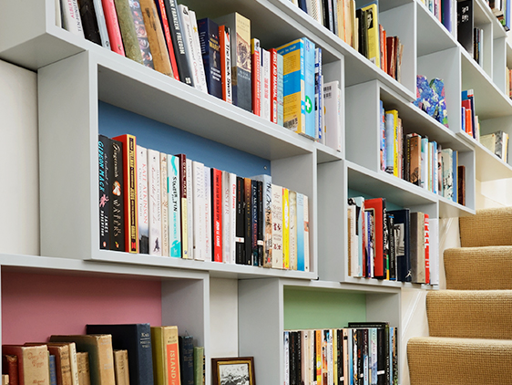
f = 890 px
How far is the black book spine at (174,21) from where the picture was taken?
~1.75 m
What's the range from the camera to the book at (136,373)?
~1.61 m
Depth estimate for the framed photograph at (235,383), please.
~2.00 m
